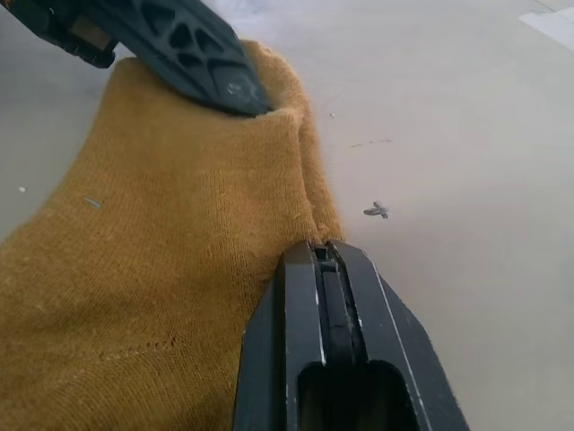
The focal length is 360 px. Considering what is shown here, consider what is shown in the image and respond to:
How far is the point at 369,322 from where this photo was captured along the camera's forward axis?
0.06 meters

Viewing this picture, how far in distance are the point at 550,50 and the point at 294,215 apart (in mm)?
213

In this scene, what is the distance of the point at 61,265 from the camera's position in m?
0.09

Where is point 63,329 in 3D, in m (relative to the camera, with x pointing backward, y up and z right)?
(-0.079, -0.026, -0.050)

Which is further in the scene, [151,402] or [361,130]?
[361,130]

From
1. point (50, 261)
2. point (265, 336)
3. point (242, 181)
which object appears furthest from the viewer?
point (242, 181)

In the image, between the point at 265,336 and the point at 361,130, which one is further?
the point at 361,130

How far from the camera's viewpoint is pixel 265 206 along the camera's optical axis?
0.335ft

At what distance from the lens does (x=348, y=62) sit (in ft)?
0.60

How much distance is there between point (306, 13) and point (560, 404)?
8.56 inches

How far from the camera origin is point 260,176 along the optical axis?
0.354ft

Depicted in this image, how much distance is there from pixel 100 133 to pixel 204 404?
92mm

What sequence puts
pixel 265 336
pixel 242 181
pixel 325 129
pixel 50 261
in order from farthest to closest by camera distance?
pixel 325 129 → pixel 242 181 → pixel 50 261 → pixel 265 336

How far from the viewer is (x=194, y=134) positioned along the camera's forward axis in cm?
12.0

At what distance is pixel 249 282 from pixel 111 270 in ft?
0.11

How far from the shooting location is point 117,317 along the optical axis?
84 millimetres

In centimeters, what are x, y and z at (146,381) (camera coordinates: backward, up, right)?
(-7.7, -3.7, -3.0)

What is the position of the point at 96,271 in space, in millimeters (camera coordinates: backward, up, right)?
(-87, -14, -46)

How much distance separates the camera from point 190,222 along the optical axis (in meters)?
0.10

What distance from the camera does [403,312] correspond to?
0.07 meters

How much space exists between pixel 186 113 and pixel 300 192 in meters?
0.05

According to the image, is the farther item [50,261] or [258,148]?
[258,148]

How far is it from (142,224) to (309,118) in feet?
0.25
